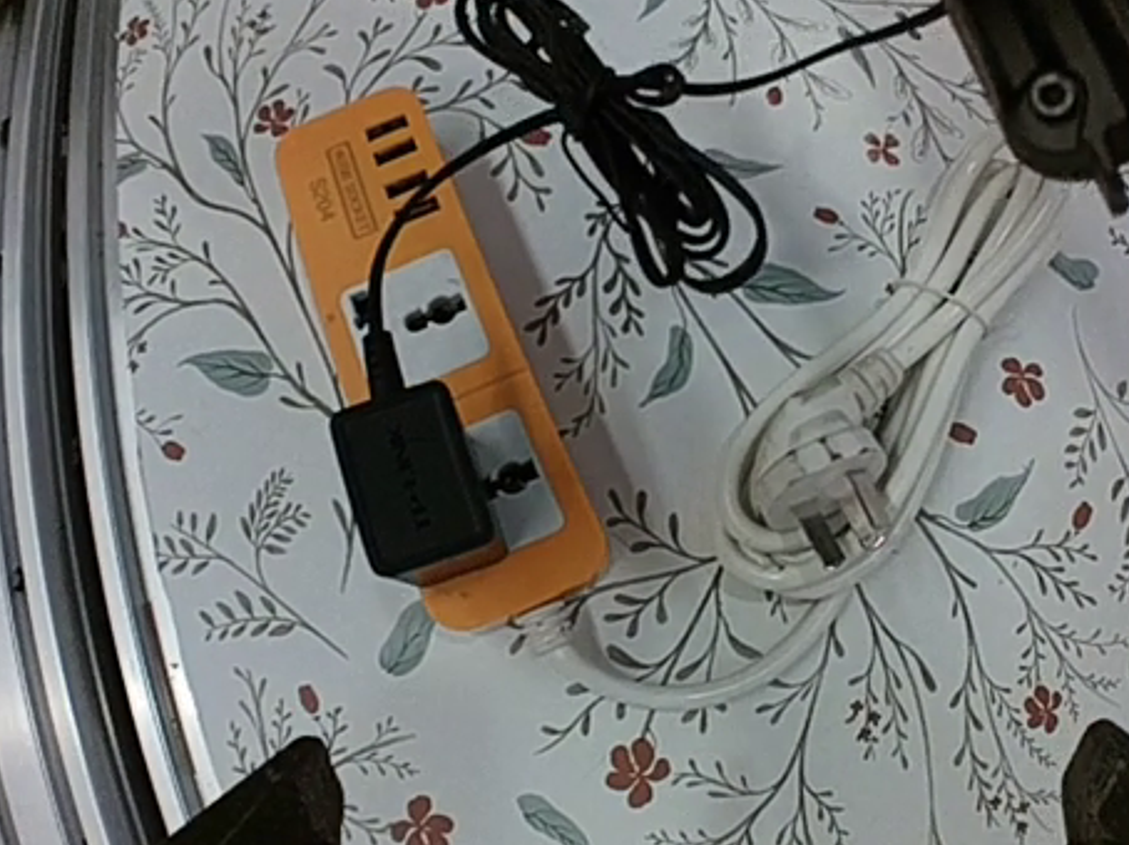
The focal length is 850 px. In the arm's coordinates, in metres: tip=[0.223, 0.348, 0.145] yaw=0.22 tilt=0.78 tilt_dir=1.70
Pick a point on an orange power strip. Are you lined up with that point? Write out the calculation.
Orange power strip: at (341, 247)
Where the gripper would land if lowered vertically: (659, 714)
Gap right in the picture ≈ -0.089 m
Gap up in the picture ≈ 0.123 m
Picture right, in the arm's axes = (cos(yaw), sin(yaw)) = (cos(0.22), sin(0.22)) = (0.976, 0.218)
Picture up, in the arm's axes = (-sin(yaw), cos(yaw)) = (-0.218, 0.976)
Move = gap right * picture right + gap up * picture up = -0.089 * (0.976, 0.218) + 0.123 * (-0.218, 0.976) = (-0.114, 0.101) m
Goal = tip + move = (0.223, 0.348) + (-0.114, 0.101) = (0.109, 0.449) m
Length of the move = sqrt((-0.114)^2 + 0.101^2) = 0.152 m
Lined up (within 0.02 m)? 0.152 >= 0.02, so no
